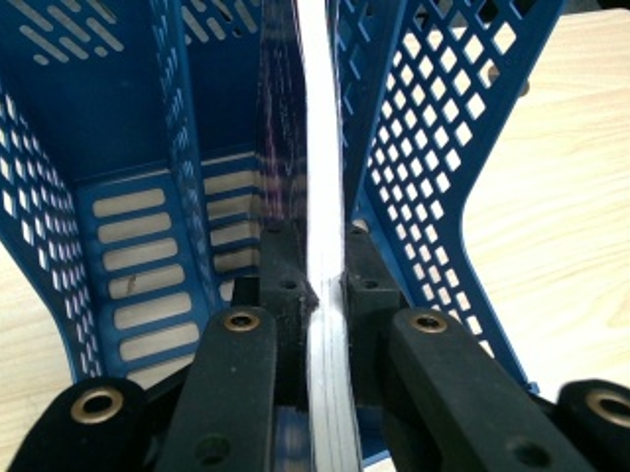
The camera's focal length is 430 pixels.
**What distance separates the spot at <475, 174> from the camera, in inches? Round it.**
11 in

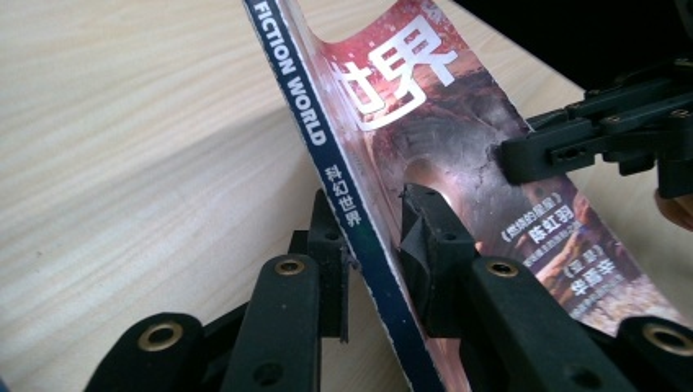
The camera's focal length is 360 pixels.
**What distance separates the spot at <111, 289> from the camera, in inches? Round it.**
6 in

